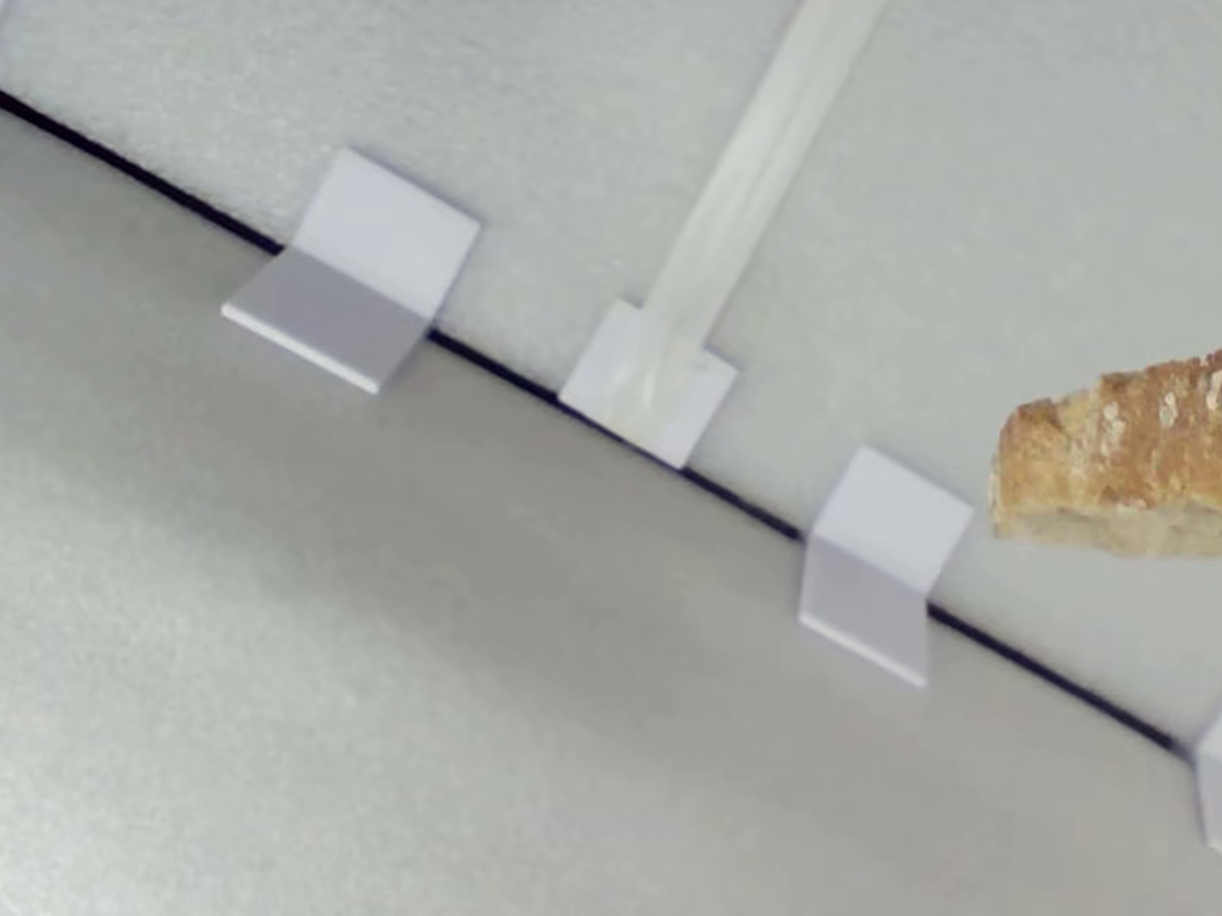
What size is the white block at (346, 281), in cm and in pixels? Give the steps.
Actual span ≈ 9.9 cm
Edge pixels: (303, 356), (406, 180)
Apparent span = √((406 - 303)² + (356 - 180)²) = 204 px
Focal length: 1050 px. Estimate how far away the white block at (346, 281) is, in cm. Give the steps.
Depth = focal length · actual span / apparent span = 1050 · 9.9 / 204 = 51.0 cm
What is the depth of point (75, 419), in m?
0.413
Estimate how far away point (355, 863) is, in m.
0.372
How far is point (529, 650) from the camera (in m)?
0.442
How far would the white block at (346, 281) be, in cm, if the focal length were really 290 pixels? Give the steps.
Depth = focal length · actual span / apparent span = 290 · 9.9 / 204 = 14.1 cm
